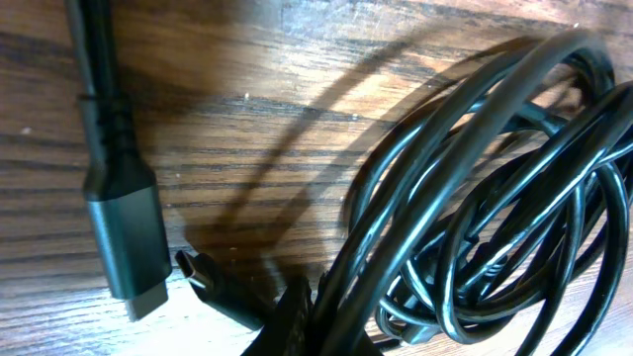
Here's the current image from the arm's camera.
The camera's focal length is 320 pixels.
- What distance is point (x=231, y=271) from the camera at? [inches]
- Around 3 inches.
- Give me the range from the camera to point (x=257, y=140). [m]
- Around 0.07 metres.
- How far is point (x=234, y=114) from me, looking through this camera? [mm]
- Around 61 millimetres.
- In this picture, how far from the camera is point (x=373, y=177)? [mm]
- Around 80 millimetres.
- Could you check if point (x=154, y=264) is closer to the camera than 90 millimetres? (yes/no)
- Yes.
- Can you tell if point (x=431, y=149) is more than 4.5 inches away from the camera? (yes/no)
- No.
